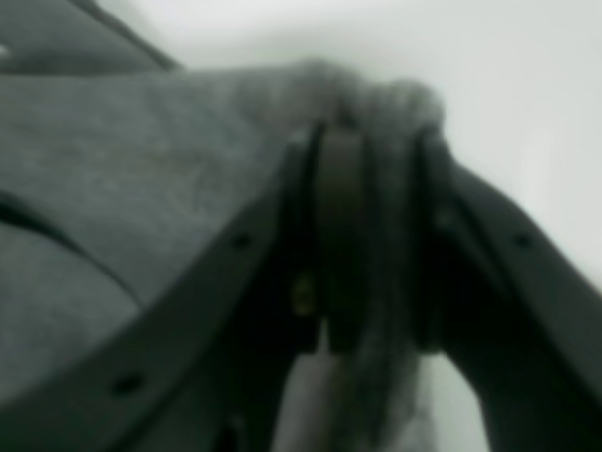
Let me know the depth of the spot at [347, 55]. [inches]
About 8.8 inches from the camera.
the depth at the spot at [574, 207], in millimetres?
175 millimetres.
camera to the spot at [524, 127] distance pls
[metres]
It's 0.184 metres away.
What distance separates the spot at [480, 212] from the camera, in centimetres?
Close to 8.6 centimetres.
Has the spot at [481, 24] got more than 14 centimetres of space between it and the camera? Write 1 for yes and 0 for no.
1
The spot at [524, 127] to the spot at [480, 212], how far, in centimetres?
Somewhere around 11.6 centimetres.
